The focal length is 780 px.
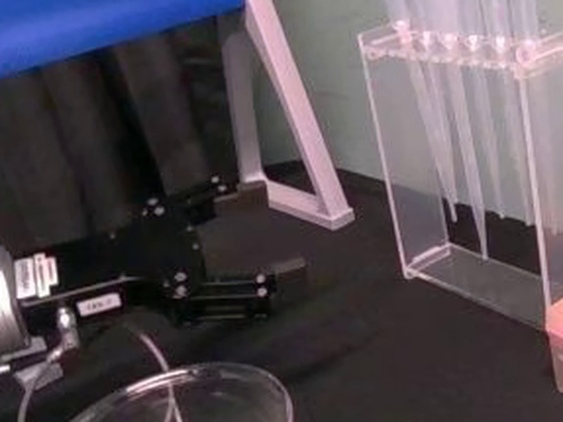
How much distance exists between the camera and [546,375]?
439 mm

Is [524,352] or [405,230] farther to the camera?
[405,230]

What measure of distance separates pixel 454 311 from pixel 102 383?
0.250m

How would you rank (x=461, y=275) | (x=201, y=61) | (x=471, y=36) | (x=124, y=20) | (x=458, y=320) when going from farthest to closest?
(x=201, y=61)
(x=124, y=20)
(x=461, y=275)
(x=458, y=320)
(x=471, y=36)

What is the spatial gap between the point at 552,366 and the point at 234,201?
21.9 centimetres

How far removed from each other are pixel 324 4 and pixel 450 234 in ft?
2.335

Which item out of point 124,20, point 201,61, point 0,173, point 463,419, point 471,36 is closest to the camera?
point 463,419

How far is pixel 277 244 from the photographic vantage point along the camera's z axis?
706 mm

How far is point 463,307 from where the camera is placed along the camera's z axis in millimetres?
530

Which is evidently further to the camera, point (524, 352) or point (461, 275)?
point (461, 275)

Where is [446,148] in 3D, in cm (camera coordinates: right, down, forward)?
(11.9, -4.5, 54.9)

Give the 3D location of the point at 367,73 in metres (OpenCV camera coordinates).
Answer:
(0.060, -0.094, 0.530)

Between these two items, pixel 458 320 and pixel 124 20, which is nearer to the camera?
pixel 458 320

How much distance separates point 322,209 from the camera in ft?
2.339

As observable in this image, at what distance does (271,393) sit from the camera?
0.988 feet

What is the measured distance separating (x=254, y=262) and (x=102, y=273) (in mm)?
264

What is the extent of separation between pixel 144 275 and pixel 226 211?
0.268 ft

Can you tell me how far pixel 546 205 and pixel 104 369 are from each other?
0.337 metres

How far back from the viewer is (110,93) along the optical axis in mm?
1089

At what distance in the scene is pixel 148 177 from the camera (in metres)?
1.131

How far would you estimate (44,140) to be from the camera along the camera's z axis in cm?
112.1

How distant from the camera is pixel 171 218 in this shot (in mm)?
463

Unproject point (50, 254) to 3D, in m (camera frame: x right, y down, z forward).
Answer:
(-0.124, 0.024, 0.449)
